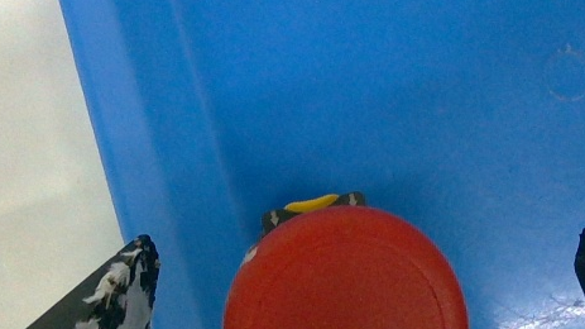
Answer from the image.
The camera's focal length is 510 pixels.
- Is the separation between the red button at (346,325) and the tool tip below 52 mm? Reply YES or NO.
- YES
